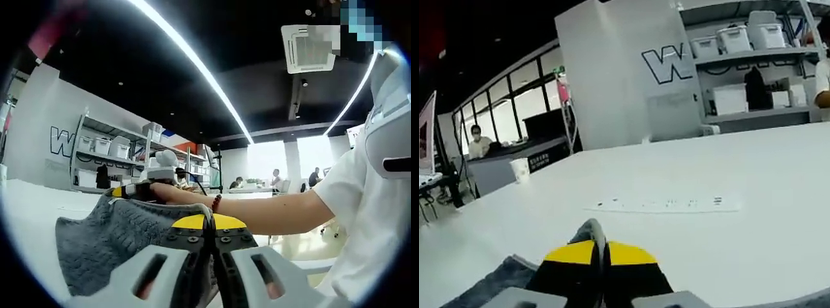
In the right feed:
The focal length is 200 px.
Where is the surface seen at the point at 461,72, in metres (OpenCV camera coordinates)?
(-3.272, -1.701, 2.941)

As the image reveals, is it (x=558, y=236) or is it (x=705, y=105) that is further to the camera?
(x=705, y=105)

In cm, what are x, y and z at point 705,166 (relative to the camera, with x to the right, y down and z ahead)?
(20.7, 3.4, 49.2)

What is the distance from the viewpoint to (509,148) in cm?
231.9

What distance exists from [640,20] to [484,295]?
2.889 metres

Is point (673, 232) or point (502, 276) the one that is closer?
point (502, 276)

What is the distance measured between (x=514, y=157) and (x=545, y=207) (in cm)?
182.5

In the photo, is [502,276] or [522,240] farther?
[522,240]

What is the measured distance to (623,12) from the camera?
2.299 metres

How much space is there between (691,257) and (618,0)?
3.052 m

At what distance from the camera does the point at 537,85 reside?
11.944 feet

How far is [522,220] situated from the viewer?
0.377 metres

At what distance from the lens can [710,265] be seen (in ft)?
0.616

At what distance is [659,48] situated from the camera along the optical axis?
2.322 meters

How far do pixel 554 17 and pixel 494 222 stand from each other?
316.2cm

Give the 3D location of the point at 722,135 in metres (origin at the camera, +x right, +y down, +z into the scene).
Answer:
(0.425, -0.077, 0.803)

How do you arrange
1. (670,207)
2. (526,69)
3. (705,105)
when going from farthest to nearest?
(526,69) > (705,105) > (670,207)

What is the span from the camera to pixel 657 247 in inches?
9.65

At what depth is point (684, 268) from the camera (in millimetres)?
195

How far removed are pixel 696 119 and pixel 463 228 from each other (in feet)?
5.906

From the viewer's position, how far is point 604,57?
7.781 feet

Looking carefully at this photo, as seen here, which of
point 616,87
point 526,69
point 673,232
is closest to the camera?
point 673,232

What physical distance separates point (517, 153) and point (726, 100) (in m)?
2.276
